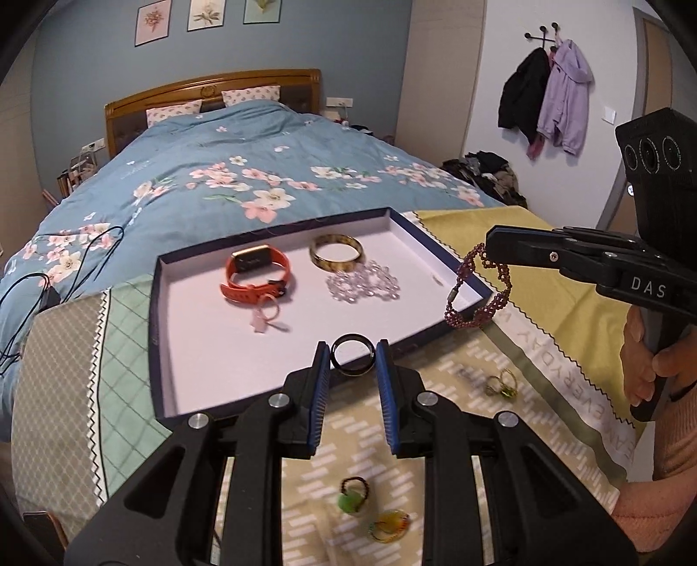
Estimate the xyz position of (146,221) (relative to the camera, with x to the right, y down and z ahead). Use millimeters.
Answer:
(-422, -121, 424)

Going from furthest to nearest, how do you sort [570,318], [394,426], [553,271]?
1. [553,271]
2. [570,318]
3. [394,426]

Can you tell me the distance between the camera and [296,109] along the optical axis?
179.3 cm

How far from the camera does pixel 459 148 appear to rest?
1.815 metres

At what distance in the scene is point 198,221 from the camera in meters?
0.436

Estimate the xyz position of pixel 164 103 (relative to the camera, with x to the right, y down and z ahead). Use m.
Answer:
(-1.382, -1.313, 1.287)

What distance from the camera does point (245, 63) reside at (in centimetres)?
146.4

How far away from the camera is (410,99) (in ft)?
6.865

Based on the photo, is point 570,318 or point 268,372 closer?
point 268,372

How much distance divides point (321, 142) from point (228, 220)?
867 mm

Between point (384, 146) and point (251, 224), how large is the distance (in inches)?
36.46

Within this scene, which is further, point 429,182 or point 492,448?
point 429,182

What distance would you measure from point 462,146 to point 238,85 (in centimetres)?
179.9

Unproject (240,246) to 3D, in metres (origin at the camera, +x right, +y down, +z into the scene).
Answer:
(-0.123, -0.038, 0.278)

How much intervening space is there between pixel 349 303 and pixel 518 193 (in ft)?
5.658

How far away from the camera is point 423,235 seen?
31.1cm

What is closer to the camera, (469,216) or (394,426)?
(394,426)

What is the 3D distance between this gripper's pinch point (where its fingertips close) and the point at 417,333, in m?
0.081

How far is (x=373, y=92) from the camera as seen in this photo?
81.84 inches

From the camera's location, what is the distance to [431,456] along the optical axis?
0.062 metres

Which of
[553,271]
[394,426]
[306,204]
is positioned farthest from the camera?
[306,204]

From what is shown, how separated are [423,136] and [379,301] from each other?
236.6 cm

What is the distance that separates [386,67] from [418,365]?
271.3cm

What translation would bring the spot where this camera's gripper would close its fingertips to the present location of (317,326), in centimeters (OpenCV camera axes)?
(-2.9, 0.4, 9.7)

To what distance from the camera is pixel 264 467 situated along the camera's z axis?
1.99 inches

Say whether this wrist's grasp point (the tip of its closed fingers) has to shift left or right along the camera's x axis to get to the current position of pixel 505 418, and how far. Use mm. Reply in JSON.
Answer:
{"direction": "right", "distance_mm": 47}

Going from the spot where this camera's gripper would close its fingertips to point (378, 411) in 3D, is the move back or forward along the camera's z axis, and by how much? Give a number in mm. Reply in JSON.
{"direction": "forward", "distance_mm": 44}
